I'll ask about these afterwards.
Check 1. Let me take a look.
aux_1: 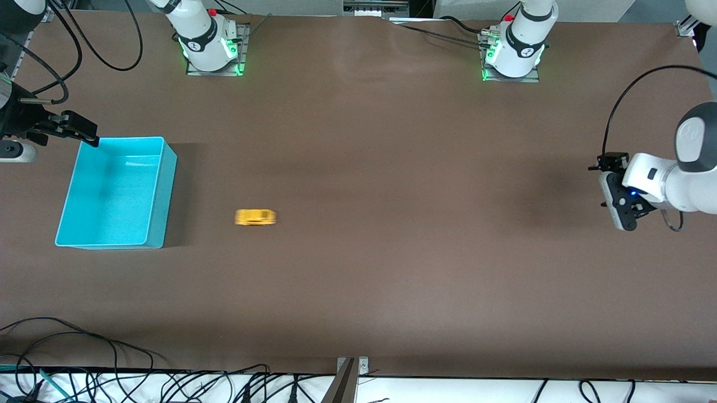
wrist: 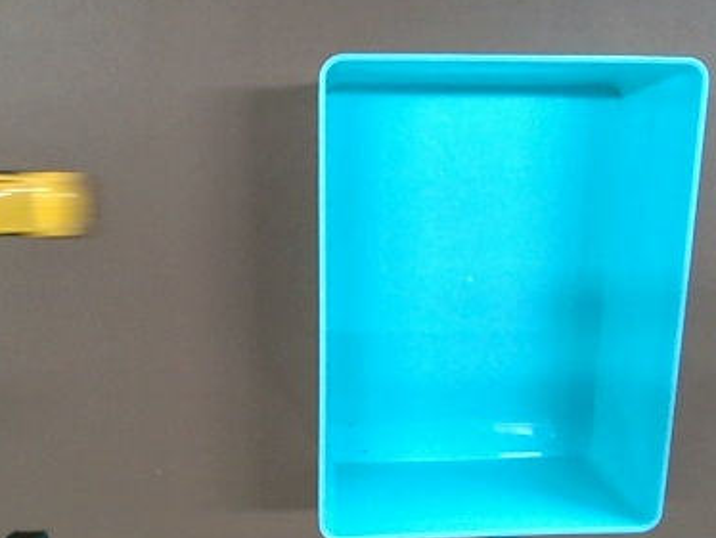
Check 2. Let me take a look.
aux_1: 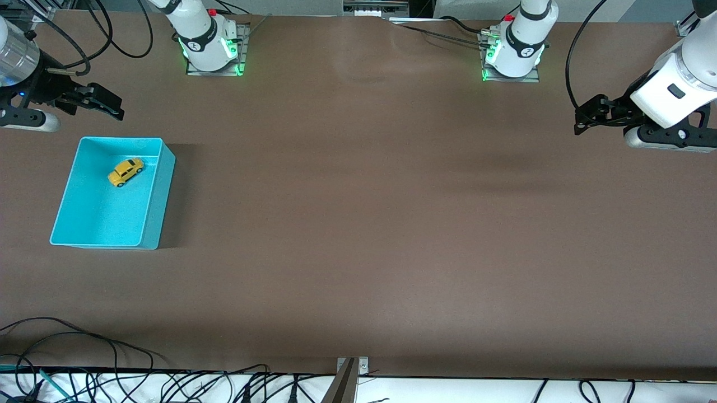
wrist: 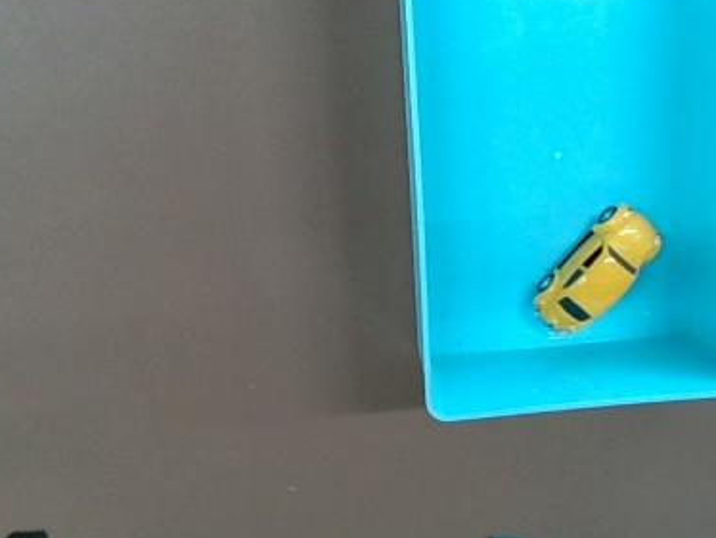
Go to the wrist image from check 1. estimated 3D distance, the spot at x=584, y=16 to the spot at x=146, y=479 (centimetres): 49.2
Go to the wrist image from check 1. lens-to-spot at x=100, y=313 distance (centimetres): 55.8
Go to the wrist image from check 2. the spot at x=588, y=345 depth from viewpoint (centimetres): 60.1
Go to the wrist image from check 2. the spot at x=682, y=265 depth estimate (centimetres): 59.6
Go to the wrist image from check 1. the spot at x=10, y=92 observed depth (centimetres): 52.4
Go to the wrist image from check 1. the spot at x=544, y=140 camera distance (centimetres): 57.2
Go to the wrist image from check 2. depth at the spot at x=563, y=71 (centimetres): 56.1
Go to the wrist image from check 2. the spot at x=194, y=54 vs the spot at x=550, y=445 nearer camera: spot at x=194, y=54
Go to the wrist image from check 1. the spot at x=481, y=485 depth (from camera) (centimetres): 57.2
